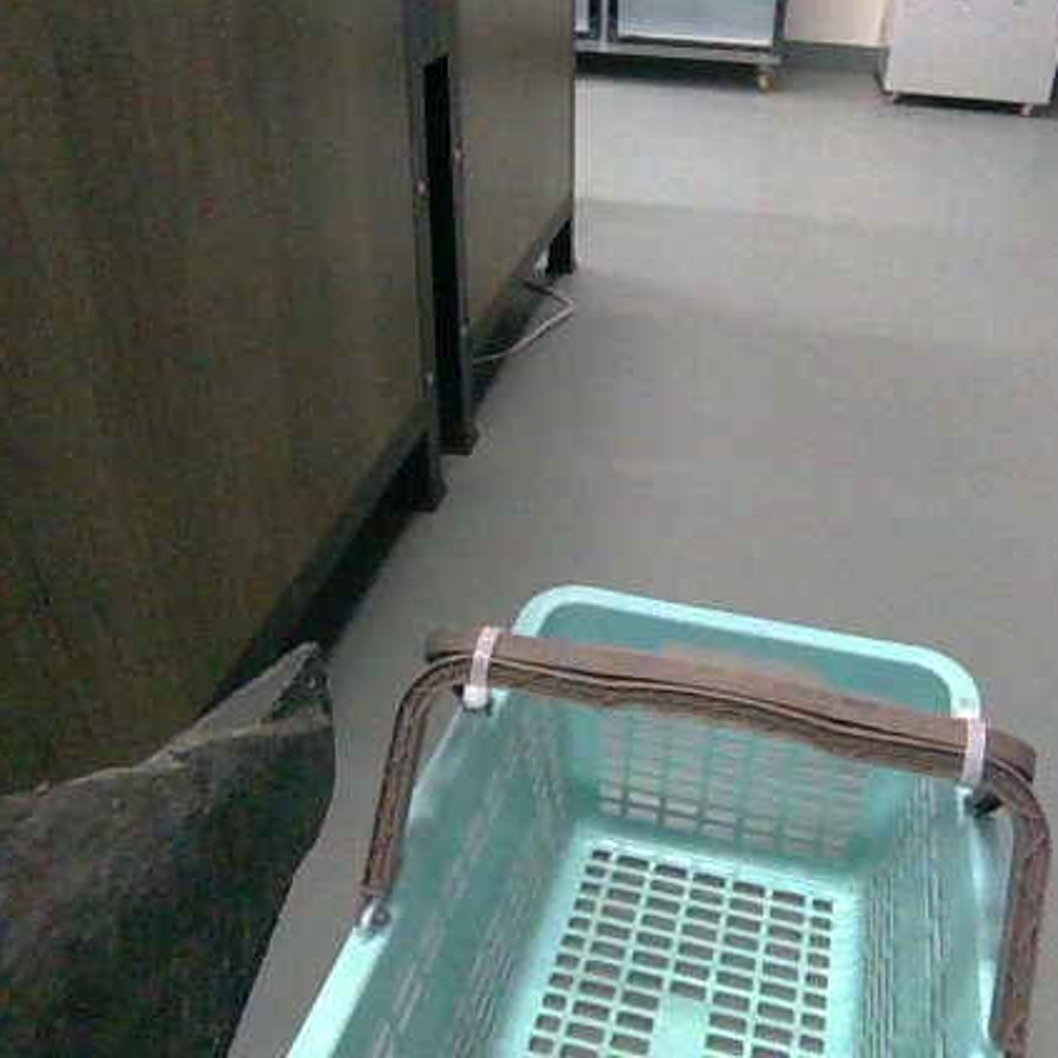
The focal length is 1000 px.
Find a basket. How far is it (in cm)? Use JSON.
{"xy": [699, 844], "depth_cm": 71.1}
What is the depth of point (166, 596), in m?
0.585
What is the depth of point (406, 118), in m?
0.893
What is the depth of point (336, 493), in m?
0.840
